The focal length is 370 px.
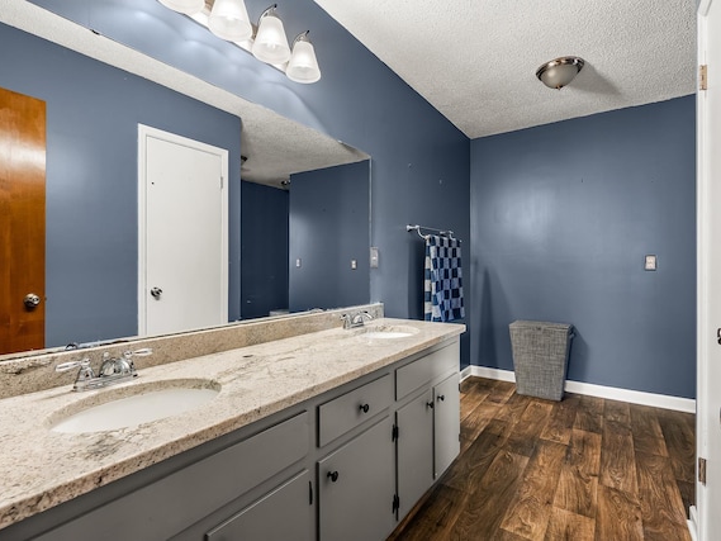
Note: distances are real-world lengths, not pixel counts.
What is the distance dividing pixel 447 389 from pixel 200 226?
4.57 ft

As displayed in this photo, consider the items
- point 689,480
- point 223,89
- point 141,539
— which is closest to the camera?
point 141,539

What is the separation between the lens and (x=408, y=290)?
2705 millimetres

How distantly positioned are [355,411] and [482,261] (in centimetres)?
291

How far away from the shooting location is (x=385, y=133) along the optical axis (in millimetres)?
2478

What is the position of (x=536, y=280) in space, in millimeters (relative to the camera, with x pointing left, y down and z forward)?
(-1657, 96, 3496)

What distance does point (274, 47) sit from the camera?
5.06ft

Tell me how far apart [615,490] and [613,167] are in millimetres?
2505

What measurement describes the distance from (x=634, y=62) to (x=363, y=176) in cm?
194

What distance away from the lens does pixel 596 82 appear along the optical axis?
2696 millimetres

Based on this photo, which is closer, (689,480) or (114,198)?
(114,198)

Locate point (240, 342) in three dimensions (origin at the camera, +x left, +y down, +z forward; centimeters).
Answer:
(48, 28, 145)

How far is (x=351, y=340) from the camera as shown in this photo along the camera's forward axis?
1.68m

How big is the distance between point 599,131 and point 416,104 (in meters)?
1.68

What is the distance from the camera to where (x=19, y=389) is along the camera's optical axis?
2.96ft

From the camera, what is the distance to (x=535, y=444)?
2.34 metres

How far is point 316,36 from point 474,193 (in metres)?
2.41

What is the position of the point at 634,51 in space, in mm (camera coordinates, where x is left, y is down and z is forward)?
(-1686, -1352, 2293)

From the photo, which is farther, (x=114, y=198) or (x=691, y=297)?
(x=691, y=297)

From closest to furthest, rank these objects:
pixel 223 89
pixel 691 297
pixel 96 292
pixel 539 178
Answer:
pixel 96 292 → pixel 223 89 → pixel 691 297 → pixel 539 178

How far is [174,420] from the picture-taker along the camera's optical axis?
747 millimetres

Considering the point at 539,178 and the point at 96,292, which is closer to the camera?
the point at 96,292

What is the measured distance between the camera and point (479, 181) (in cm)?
378
